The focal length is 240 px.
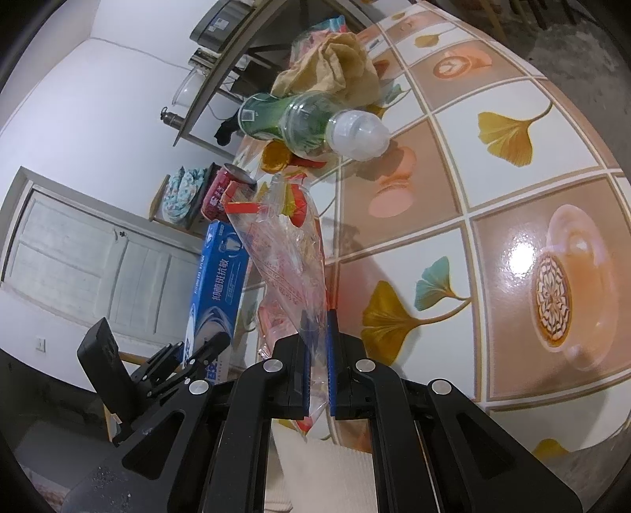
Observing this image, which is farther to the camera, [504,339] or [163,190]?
[163,190]

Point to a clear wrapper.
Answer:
(284,261)

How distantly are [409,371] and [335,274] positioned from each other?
0.072 m

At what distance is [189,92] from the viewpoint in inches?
37.19

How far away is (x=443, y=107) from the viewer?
0.110m

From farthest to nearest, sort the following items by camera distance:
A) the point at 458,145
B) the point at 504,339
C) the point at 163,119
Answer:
1. the point at 163,119
2. the point at 458,145
3. the point at 504,339

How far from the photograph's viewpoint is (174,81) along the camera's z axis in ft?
4.757

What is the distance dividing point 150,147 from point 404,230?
6.497 feet

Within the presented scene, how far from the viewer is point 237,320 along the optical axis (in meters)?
0.250

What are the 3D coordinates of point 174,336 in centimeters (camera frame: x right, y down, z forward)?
(-117.0, 60.5, 159.5)

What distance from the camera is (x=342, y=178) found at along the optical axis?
165 mm

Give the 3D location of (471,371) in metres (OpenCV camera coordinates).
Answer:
(0.055, 0.042, 0.070)

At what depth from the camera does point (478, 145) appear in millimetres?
90

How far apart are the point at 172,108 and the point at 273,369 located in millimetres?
1583

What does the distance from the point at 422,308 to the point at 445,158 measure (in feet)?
0.245

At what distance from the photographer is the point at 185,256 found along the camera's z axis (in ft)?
5.926

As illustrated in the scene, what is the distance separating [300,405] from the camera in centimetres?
6.3
